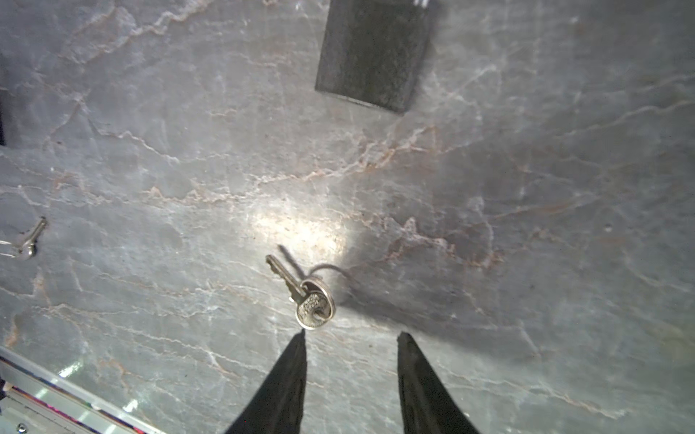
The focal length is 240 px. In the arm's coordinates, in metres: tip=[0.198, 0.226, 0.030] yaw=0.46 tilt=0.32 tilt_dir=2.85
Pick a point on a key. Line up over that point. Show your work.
Key: pixel (300, 297)
Spot straight below the gripper: (359, 313)
Offset right in the image ≈ -0.028 m
Offset up in the image ≈ 0.005 m
Image right, in the arm's axes = (cos(yaw), sin(yaw)) = (cos(0.46), sin(0.46)) = (0.896, 0.444)
Image up, in the arm's axes = (-sin(yaw), cos(yaw)) = (-0.444, 0.896)
Move = offset right × image right + offset up × image up = -0.028 × (0.896, 0.444) + 0.005 × (-0.444, 0.896) = (-0.027, -0.008) m
New position = tip + move = (0.198, 0.226) + (-0.027, -0.008) = (0.171, 0.218) m
Length of the move = √((-0.027)² + (-0.008)²) = 0.028 m
Lined up already (within 0.02 m)? 0.028 ≥ 0.02, so no
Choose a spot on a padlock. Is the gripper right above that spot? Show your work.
Padlock: pixel (372, 52)
Spot straight below the gripper: (359, 313)
Offset right in the image ≈ 0.006 m
Offset up in the image ≈ 0.098 m
Image right, in the arm's axes = (cos(yaw), sin(yaw)) = (cos(0.46), sin(0.46)) = (0.896, 0.444)
Image up, in the arm's axes = (-sin(yaw), cos(yaw)) = (-0.444, 0.896)
Move = offset right × image right + offset up × image up = 0.006 × (0.896, 0.444) + 0.098 × (-0.444, 0.896) = (-0.038, 0.090) m
New position = tip + move = (0.198, 0.226) + (-0.038, 0.090) = (0.160, 0.316) m
Length of the move = √((-0.038)² + 0.090²) = 0.098 m
Lined up (within 0.02 m)? 0.098 ≥ 0.02, so no
